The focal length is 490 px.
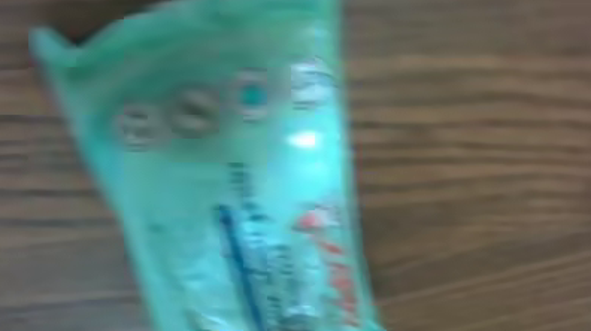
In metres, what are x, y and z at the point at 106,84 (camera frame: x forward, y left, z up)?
(0.130, 0.050, 0.021)

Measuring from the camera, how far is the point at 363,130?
0.535ft

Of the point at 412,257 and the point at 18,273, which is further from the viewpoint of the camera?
the point at 412,257

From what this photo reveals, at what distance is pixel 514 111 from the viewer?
172 mm

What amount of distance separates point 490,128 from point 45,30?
0.14m

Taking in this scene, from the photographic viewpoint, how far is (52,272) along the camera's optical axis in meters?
0.15

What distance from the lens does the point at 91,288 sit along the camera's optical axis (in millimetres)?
159

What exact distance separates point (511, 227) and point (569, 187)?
28mm

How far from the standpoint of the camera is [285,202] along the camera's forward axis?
0.467ft

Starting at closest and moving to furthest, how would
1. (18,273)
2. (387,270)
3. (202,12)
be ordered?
(202,12)
(18,273)
(387,270)

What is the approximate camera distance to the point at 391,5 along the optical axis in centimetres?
15.4

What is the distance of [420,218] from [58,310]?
12.8 cm

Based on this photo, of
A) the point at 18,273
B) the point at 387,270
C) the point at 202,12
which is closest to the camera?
the point at 202,12

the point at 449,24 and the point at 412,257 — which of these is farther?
the point at 412,257

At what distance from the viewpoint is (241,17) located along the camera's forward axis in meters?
0.13

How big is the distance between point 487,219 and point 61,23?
0.16m

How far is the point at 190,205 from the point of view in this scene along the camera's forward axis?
13.8cm

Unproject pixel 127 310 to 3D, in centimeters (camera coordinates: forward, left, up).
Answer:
(16.3, 5.7, -4.9)

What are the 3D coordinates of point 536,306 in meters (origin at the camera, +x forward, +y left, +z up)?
(0.200, -0.103, -0.060)

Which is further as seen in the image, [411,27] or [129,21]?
[411,27]

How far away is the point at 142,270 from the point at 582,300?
18.3 centimetres

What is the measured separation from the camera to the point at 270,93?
0.435ft

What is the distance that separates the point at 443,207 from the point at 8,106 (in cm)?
14.5
